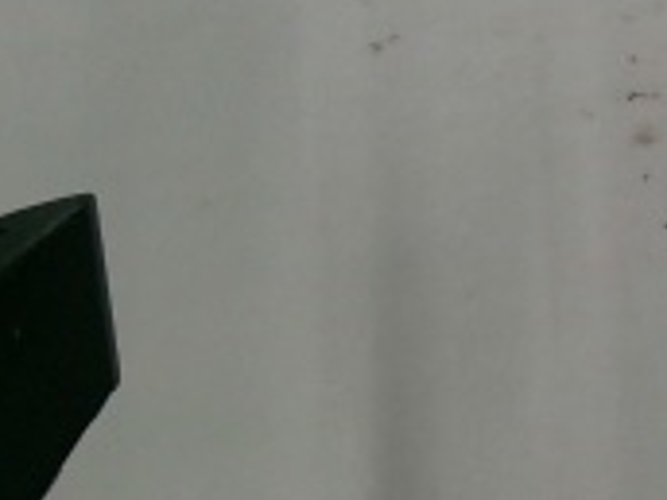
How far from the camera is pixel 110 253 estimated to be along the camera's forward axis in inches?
8.15

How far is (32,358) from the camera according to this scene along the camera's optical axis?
0.084 m

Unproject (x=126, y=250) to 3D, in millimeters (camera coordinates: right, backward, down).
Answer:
(-48, -207, 0)

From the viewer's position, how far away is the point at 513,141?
20.0cm

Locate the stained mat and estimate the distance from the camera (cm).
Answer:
(440, 292), 19.9 cm

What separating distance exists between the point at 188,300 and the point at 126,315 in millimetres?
15

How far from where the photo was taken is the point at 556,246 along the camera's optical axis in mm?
197

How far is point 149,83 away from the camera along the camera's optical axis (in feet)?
0.684

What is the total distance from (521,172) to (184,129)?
8.2 cm

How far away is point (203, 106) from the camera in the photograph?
207 mm

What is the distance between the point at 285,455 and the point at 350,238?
52 millimetres

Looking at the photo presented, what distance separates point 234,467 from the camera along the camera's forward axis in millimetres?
202

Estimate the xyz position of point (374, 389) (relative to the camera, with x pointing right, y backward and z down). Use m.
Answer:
(0.010, -0.200, 0.032)

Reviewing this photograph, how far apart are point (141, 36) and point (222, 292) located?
0.215ft

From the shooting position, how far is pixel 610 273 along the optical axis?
7.71 inches
